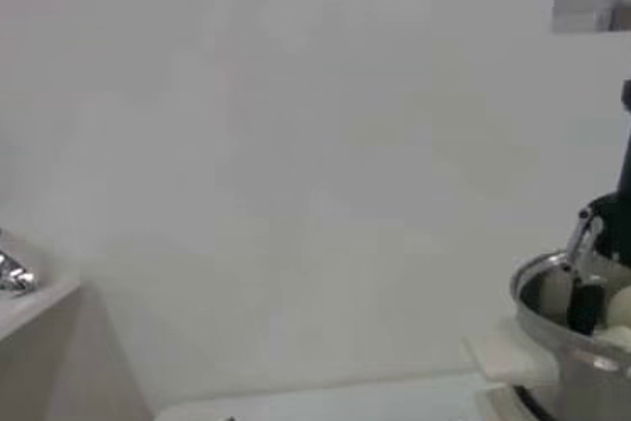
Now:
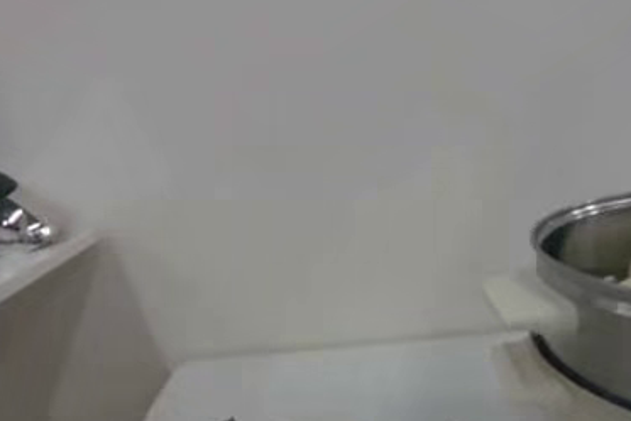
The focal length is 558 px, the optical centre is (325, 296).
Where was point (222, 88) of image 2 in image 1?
[206, 135]
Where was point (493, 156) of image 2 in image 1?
[472, 199]
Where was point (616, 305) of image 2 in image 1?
[594, 358]
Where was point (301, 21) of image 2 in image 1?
[284, 71]
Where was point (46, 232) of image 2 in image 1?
[29, 278]
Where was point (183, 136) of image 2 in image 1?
[167, 181]
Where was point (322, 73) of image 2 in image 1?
[304, 120]
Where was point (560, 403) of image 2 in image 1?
out of view
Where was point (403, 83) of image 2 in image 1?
[383, 130]
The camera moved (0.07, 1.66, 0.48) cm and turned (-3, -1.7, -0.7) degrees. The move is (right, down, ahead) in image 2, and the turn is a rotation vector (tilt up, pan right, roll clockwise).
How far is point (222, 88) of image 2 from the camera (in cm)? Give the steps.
Match in image 1: (206, 135)
Lens distortion: small
Without the rotation = (206, 135) rotated by (3, 1.7, 0.7) degrees = (224, 103)
Disparity in y = 103 - 88 = 15 px
Pixels from centre = 103 - 296 = -193 px
Depth = (focal length * move down - pixels from centre * move ahead) / disparity = (558 * 1.66 - (-193) * 0.48) / 15 = (926.28 - (-92.64)) / 15 = 1018.92 / 15 = 67.9 cm
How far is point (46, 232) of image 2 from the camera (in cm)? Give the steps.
Match in image 1: (29, 278)
Lens distortion: small
Without the rotation = (29, 278) rotated by (3, 1.7, 0.7) degrees = (49, 246)
Disparity in y = 246 - 232 = 14 px
Pixels from centre = 246 - 296 = -50 px
Depth = (focal length * move down - pixels from centre * move ahead) / disparity = (558 * 1.66 - (-50) * 0.48) / 14 = (926.28 - (-24)) / 14 = 950.28 / 14 = 67.9 cm
